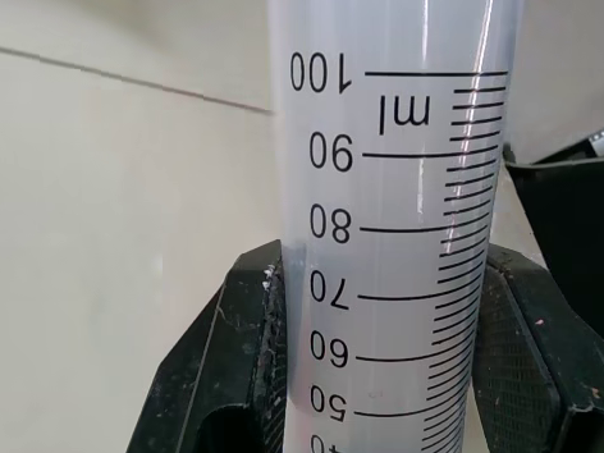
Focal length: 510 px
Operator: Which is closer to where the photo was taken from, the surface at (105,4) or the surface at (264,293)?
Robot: surface at (264,293)
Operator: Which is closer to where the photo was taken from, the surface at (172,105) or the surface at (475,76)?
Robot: surface at (475,76)
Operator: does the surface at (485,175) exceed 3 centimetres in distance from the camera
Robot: yes
